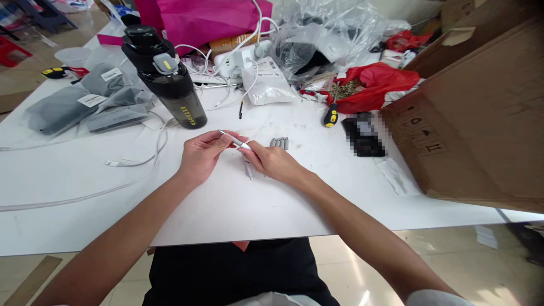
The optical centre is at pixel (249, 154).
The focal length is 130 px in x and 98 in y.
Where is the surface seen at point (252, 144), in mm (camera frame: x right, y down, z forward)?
(6, -26, 252)

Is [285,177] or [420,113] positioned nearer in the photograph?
[285,177]

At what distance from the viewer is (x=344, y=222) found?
0.779 feet

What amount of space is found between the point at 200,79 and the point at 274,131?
35.1 cm

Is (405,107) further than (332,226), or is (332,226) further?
(405,107)

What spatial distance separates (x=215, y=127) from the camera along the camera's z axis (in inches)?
14.89

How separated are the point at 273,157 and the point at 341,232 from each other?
8.88 inches

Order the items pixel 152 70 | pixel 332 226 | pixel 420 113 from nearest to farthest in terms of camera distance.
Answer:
pixel 152 70 → pixel 332 226 → pixel 420 113

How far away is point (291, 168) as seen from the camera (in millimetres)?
248

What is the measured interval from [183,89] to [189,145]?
145mm

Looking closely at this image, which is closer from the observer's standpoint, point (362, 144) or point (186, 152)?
point (186, 152)

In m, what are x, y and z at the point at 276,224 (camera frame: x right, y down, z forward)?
(0.054, 0.187, 0.270)

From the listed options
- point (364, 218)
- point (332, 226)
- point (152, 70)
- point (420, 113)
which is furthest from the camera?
point (420, 113)

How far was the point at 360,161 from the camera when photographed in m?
0.358

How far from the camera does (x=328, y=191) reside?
0.826 feet

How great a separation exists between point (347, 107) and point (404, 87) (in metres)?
0.118

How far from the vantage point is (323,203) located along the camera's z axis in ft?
0.815

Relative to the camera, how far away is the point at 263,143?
36.2 centimetres

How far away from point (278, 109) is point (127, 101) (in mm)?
420

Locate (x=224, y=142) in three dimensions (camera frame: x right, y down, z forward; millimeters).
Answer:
(-44, -29, 233)

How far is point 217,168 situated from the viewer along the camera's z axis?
31.3 centimetres

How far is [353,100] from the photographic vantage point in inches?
15.04

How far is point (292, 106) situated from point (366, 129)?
23.0cm
